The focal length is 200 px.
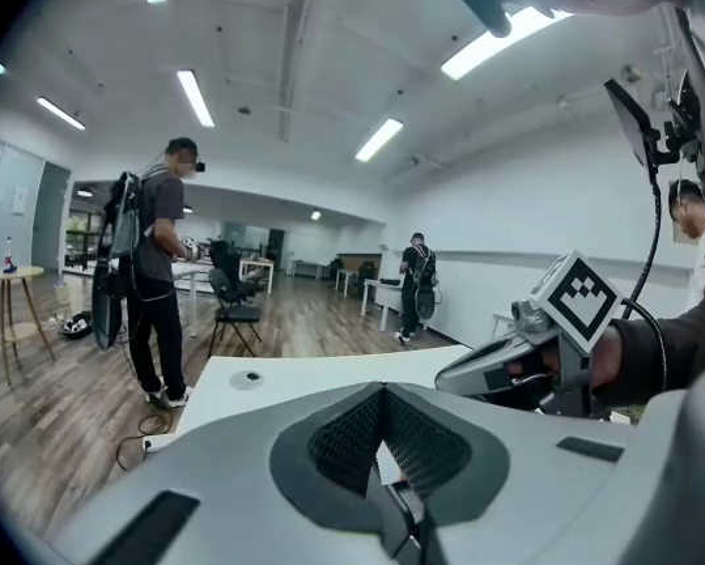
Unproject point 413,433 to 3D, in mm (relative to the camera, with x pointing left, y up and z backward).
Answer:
(-25, -66, -71)

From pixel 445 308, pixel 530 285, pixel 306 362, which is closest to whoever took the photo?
pixel 306 362

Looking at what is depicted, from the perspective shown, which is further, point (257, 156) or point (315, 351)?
point (257, 156)

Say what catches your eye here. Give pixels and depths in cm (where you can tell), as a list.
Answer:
- folding chair (234,306): 191.2 cm
- person (156,281)

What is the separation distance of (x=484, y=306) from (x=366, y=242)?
12.004ft

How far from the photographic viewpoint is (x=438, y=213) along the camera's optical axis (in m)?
3.112

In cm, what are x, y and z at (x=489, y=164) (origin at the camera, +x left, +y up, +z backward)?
(-187.7, 170.6, -214.6)

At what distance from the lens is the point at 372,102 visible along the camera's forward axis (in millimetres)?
2243

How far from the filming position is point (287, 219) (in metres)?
5.140

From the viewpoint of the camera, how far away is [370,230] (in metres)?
5.214

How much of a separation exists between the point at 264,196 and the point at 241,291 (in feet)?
7.172

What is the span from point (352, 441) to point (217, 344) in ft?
7.296

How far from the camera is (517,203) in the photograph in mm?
1810

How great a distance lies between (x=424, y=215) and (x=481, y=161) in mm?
1408

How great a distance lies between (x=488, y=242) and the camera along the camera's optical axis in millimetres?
2216

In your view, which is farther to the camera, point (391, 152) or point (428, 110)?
point (391, 152)

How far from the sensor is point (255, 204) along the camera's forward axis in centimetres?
445.9

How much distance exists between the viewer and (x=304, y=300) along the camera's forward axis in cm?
426.8
